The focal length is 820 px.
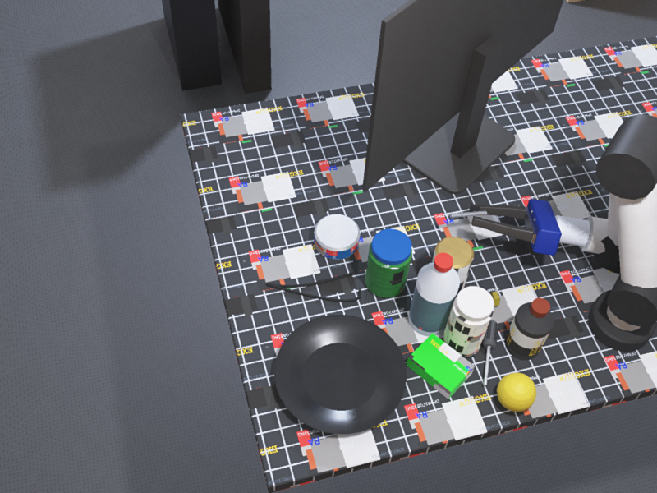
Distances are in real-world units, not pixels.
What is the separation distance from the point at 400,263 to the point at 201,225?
48.73 inches

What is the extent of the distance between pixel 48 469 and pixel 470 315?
127.5 cm

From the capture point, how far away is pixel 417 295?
1.372m

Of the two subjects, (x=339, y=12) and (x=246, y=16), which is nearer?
(x=246, y=16)

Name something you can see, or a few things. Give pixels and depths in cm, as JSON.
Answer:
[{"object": "bottle", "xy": [529, 329], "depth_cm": 134.9}]

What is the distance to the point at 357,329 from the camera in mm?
1428

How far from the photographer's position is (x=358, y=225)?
157.7 cm

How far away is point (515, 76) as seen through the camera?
6.023 ft

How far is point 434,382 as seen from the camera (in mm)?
1372

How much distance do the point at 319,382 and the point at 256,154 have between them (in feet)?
1.723

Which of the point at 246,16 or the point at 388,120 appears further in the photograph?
the point at 246,16

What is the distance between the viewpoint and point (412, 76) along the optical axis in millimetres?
1332

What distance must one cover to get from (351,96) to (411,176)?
250 mm

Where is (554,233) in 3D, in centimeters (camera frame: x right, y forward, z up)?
(39.0, 141.8, 2.2)

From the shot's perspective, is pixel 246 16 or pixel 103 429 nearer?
pixel 103 429

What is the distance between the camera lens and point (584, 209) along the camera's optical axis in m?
1.622

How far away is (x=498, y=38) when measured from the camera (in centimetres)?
148.4

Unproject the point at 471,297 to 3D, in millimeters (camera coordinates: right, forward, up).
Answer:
(232, 1331, -82)
